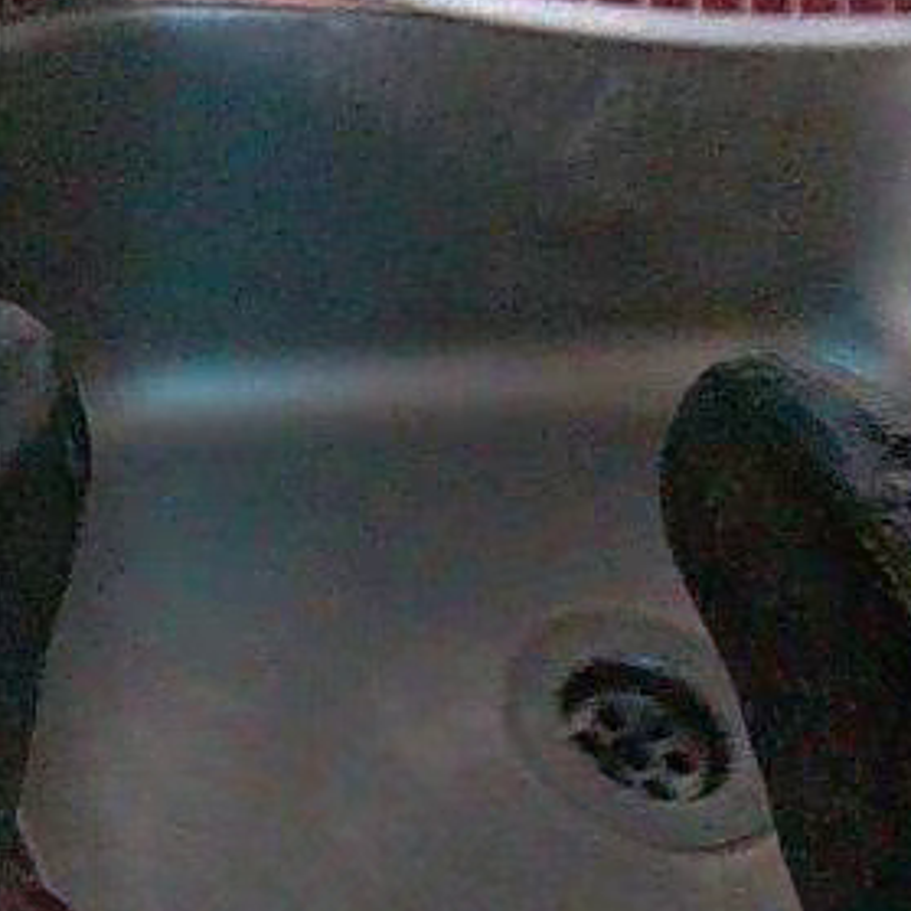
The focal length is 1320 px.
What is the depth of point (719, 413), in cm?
9.9
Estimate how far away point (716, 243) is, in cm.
47.1
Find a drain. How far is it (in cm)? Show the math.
Location: (641, 723)
Edge pixels: (584, 667), (709, 792)
Size in pixels = √((709 − 584)² + (792 − 667)²) = 177 px
True size ≈ 4.8 cm
Depth = focal length × true size / size in pixels = 1320 × 4.8 / 177 = 35.8 cm
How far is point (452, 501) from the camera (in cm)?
43.4
